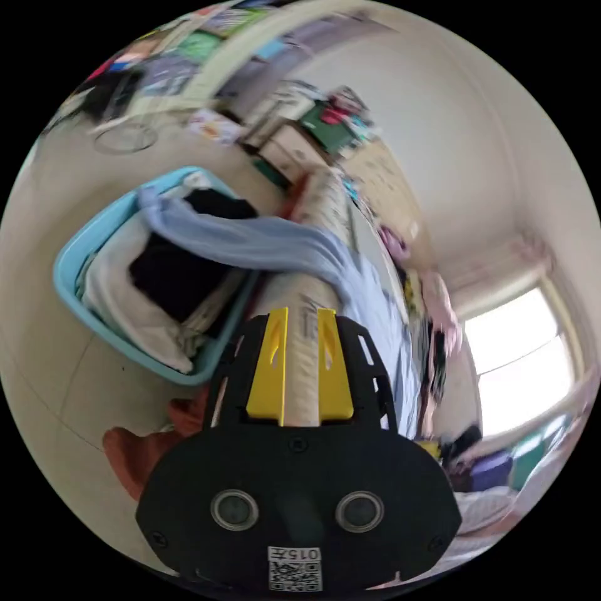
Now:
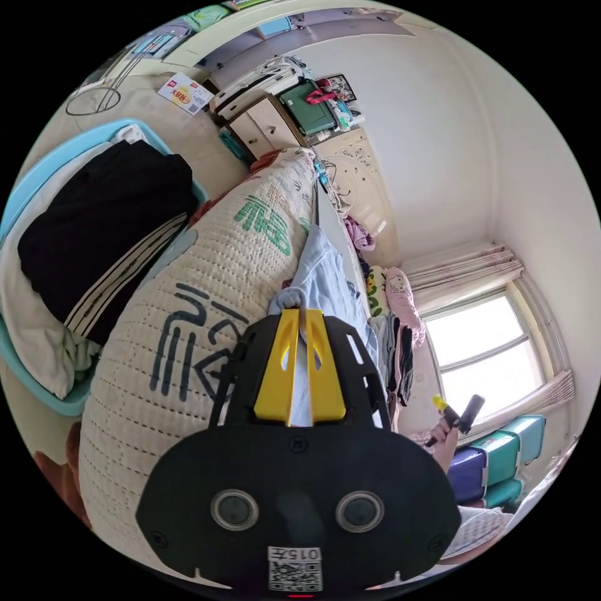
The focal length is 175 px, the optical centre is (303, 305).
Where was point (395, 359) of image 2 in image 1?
[429, 359]
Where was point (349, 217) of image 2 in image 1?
[382, 227]
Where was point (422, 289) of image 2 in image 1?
[460, 289]
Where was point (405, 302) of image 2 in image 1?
[442, 304]
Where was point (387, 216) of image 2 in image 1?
[418, 221]
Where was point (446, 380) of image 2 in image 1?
[483, 381]
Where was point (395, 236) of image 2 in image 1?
[429, 240]
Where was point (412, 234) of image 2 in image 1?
[444, 235]
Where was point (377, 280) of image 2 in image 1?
[413, 285]
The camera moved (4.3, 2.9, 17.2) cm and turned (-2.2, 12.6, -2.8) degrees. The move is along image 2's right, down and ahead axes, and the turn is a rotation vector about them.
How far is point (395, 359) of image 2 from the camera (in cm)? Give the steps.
Same point in image 1: (429, 359)
Lens distortion: too large to triangulate
Depth ≈ 80.3 cm
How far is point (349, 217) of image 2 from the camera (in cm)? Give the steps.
Same point in image 1: (382, 227)
Lens distortion: too large to triangulate
Depth ≈ 193.5 cm
